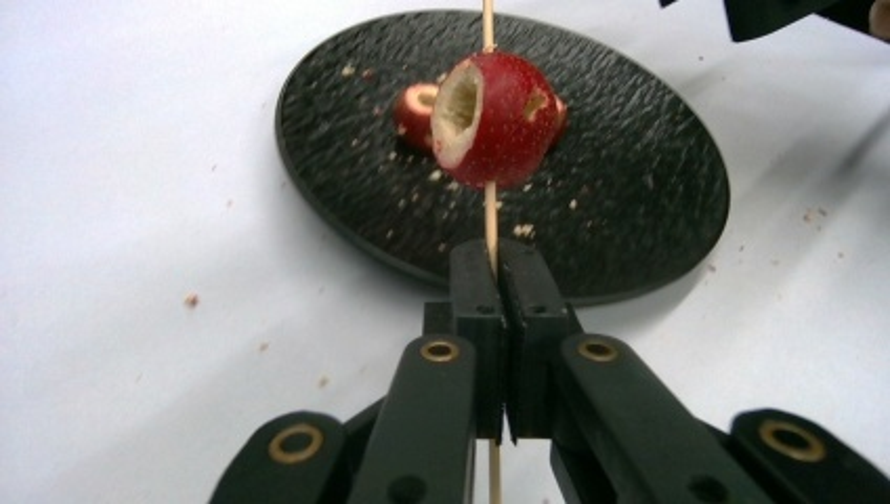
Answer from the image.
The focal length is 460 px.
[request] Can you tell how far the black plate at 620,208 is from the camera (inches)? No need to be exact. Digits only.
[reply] 8
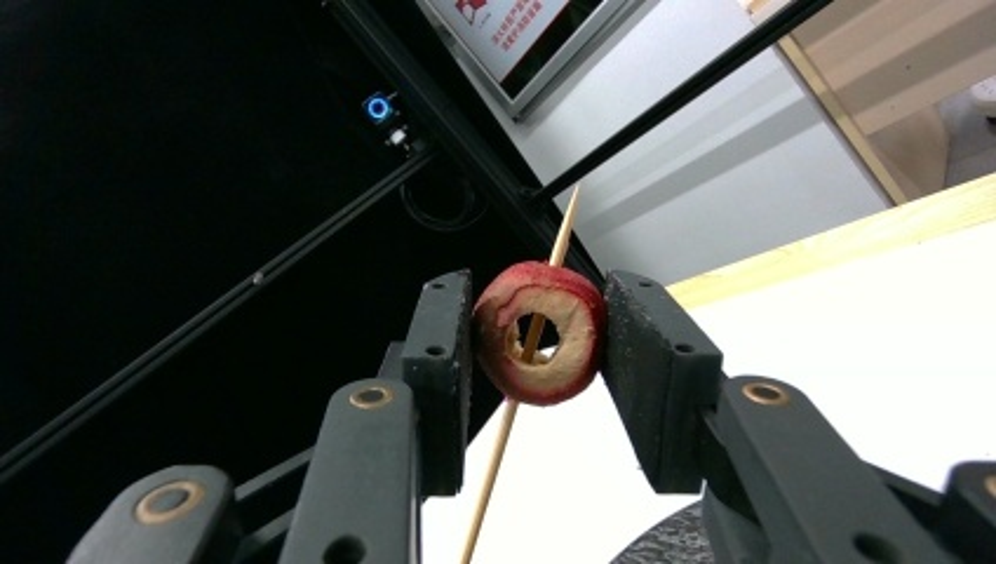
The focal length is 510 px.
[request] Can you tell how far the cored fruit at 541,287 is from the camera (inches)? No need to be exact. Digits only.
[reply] 4
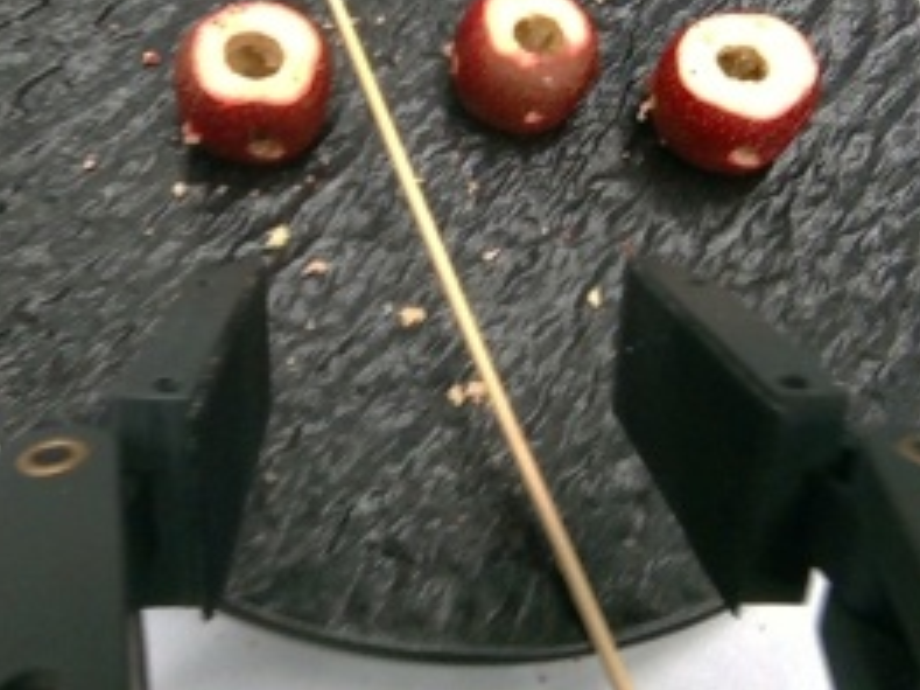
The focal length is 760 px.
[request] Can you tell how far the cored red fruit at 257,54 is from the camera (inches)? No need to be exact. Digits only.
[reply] 6
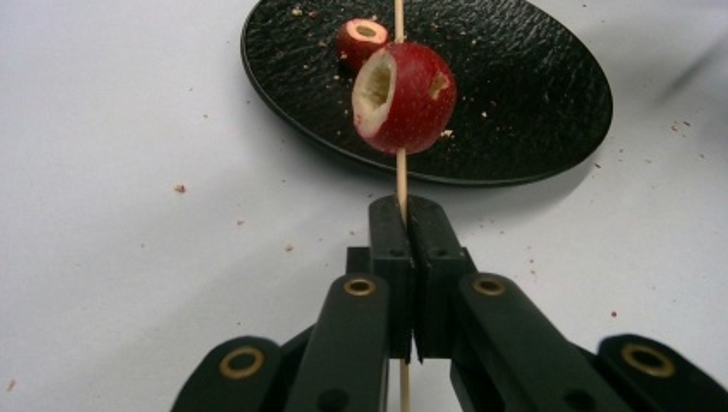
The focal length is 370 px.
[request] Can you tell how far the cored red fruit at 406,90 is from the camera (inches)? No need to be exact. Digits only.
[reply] 3
